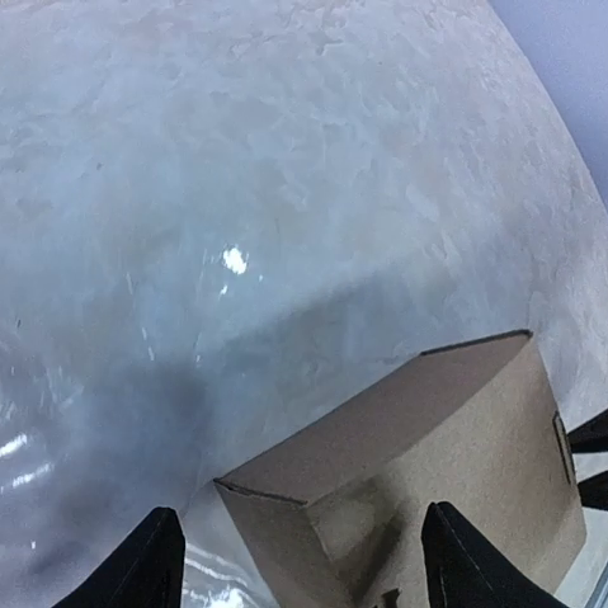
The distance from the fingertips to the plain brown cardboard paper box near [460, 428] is 0.055 m.
